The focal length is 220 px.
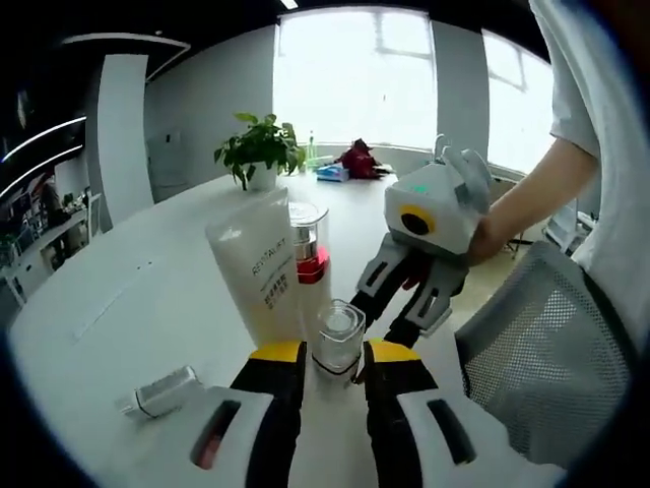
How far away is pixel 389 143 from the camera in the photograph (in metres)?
2.083

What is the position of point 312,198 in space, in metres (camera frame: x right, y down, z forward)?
(-0.060, -0.158, 0.742)

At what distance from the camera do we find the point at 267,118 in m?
0.847

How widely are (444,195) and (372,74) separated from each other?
2426 mm

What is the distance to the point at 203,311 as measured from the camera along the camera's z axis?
0.879 ft

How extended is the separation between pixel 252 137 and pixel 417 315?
2.836 feet

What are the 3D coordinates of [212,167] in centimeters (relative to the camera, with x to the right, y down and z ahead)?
(-154.8, -101.5, 242.4)

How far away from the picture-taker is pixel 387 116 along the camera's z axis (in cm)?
194.1

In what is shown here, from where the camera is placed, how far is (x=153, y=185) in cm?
254.5

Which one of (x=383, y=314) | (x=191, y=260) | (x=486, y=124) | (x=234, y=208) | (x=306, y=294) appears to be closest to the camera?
(x=306, y=294)

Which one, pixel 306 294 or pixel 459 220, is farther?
pixel 306 294

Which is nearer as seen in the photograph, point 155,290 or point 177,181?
point 155,290

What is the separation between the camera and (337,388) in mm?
181

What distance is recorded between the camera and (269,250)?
0.103 metres

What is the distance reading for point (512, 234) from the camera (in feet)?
0.537

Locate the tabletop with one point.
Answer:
(123, 295)

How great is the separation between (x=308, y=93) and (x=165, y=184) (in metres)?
2.508

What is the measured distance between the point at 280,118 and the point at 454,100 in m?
1.959
